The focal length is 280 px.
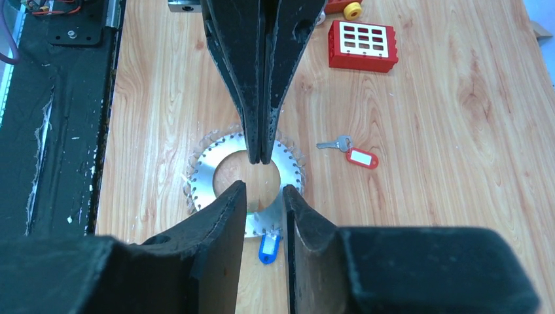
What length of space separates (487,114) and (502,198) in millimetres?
135

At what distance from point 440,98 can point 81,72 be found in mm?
537

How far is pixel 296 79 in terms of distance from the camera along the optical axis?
0.42 metres

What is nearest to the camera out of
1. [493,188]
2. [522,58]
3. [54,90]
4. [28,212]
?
[28,212]

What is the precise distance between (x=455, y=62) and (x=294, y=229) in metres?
0.51

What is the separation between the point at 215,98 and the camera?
402 mm

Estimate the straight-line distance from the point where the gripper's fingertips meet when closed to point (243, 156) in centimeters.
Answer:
23.6

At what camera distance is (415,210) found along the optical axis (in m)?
0.39

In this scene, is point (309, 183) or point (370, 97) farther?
point (370, 97)

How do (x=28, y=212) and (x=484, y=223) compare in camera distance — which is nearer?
(x=28, y=212)

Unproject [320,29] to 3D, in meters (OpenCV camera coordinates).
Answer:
(0.074, -0.204, 0.455)

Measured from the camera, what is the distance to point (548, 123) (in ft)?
1.48

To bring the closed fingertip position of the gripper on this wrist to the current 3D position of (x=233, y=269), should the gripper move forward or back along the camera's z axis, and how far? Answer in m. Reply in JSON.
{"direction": "back", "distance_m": 0.035}

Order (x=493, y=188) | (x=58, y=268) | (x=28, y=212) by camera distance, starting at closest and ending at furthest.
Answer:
(x=58, y=268)
(x=28, y=212)
(x=493, y=188)

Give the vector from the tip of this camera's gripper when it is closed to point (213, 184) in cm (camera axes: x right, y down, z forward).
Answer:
(-7.4, 2.0, 21.8)

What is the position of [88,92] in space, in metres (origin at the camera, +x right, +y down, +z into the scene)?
(-0.257, -0.087, 0.384)

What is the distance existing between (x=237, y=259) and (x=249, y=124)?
63mm

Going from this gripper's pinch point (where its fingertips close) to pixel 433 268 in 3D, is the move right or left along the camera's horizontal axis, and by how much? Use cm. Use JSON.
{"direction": "right", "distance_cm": 2.4}

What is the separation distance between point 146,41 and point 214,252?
427 millimetres

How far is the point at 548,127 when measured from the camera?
449mm

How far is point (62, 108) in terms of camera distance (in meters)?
0.37

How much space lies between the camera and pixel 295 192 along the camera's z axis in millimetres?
130

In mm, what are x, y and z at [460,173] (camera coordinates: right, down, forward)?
(273, 27, 410)

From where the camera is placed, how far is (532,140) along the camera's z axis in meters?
0.44

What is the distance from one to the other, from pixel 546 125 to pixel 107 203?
0.66m

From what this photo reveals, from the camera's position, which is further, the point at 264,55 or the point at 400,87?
the point at 400,87

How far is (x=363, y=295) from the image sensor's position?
31 millimetres
